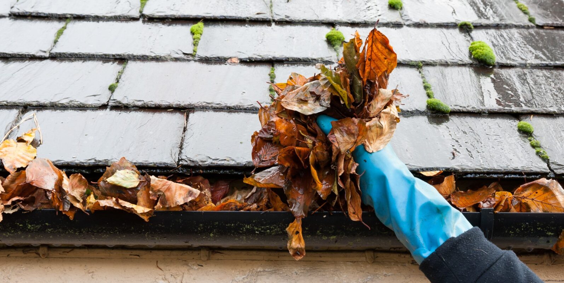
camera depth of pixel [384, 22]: 133.1 centimeters.
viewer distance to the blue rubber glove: 89.9 centimeters.
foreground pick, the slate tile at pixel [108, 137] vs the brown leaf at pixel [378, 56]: The brown leaf.
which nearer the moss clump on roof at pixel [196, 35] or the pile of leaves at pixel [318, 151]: The pile of leaves.
